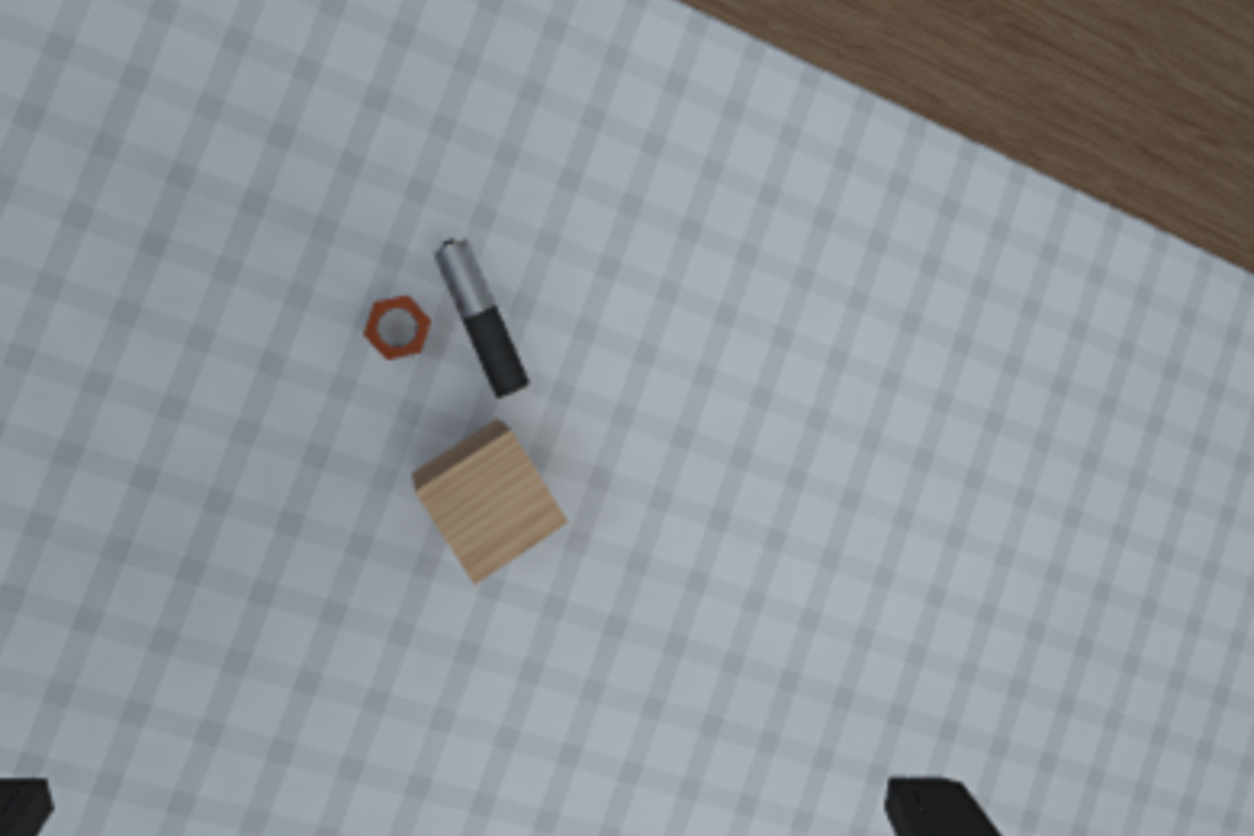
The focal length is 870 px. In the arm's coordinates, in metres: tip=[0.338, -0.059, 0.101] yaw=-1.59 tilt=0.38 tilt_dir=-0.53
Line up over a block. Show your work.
Block: at (487, 499)
Spot straight below the gripper: (424, 521)
Offset right in the image ≈ 0.014 m
Offset up in the image ≈ 0.011 m
Image right, in the arm's axes = (cos(yaw), sin(yaw)) = (cos(-1.59), sin(-1.59)) = (-0.019, -1.000)
Image up, in the arm's axes = (-sin(yaw), cos(yaw)) = (1.000, -0.019)
Move = offset right · image right + offset up · image up = 0.014 · (-0.019, -1.000) + 0.011 · (1.000, -0.019) = (0.011, -0.014) m
Target = tip + move = (0.338, -0.059) + (0.011, -0.014) = (0.349, -0.073) m
Distance to move = √(0.011² + (-0.014)²) = 0.018 m
Lined up to begin with (within 0.02 m)? 0.018 < 0.02, so yes
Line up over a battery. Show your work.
Battery: at (480, 316)
Spot straight below the gripper: (424, 521)
Offset right in the image ≈ 0.014 m
Offset up in the image ≈ 0.057 m
Image right, in the arm's axes = (cos(yaw), sin(yaw)) = (cos(-1.59), sin(-1.59)) = (-0.019, -1.000)
Image up, in the arm's axes = (-sin(yaw), cos(yaw)) = (1.000, -0.019)
Move = offset right · image right + offset up · image up = 0.014 · (-0.019, -1.000) + 0.057 · (1.000, -0.019) = (0.057, -0.015) m
Target = tip + move = (0.338, -0.059) + (0.057, -0.015) = (0.395, -0.074) m
Distance to move = √(0.057² + (-0.015)²) = 0.059 m
Lined up to begin with (within 0.02 m)? 0.059 ≥ 0.02, so no
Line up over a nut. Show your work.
Nut: at (374, 326)
Spot straight below the gripper: (424, 521)
Offset right in the image ≈ -0.014 m
Offset up in the image ≈ 0.055 m
Image right, in the arm's axes = (cos(yaw), sin(yaw)) = (cos(-1.59), sin(-1.59)) = (-0.019, -1.000)
Image up, in the arm's axes = (-sin(yaw), cos(yaw)) = (1.000, -0.019)
Move = offset right · image right + offset up · image up = -0.014 · (-0.019, -1.000) + 0.055 · (1.000, -0.019) = (0.055, 0.013) m
Target = tip + move = (0.338, -0.059) + (0.055, 0.013) = (0.393, -0.046) m
Distance to move = √(0.055² + 0.013²) = 0.057 m
Lined up to begin with (within 0.02 m)? 0.057 ≥ 0.02, so no
